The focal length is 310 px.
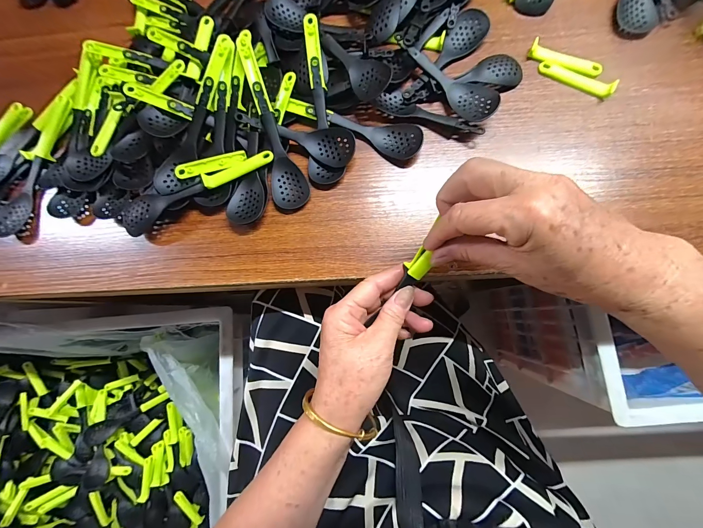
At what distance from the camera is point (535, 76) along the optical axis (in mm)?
333

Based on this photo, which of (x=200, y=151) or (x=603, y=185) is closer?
(x=603, y=185)

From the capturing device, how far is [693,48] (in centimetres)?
32.3

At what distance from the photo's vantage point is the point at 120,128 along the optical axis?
0.353 meters

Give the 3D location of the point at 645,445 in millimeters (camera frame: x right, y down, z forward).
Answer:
(870, 536, 906)

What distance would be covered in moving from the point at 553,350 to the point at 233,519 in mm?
625

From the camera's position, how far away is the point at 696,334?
7.18 inches

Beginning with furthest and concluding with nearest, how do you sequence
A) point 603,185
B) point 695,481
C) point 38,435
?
point 695,481, point 38,435, point 603,185

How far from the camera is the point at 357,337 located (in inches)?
9.85

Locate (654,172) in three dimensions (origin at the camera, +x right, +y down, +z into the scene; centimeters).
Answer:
(30.1, -9.1, 30.4)

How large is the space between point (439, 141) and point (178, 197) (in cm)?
28.7

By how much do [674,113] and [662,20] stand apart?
0.347 feet

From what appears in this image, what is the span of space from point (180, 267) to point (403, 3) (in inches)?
14.75

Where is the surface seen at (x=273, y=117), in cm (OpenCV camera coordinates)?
(-8.2, -15.4, 32.2)

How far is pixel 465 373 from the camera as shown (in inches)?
16.49

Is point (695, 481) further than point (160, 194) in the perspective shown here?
Yes

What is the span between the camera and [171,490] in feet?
1.995

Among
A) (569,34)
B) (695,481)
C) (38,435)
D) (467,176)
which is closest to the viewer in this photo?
(467,176)

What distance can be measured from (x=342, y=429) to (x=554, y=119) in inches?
14.51

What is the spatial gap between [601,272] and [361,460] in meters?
0.299

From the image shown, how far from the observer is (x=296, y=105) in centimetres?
34.2

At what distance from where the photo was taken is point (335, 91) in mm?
338

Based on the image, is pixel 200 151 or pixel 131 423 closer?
pixel 200 151
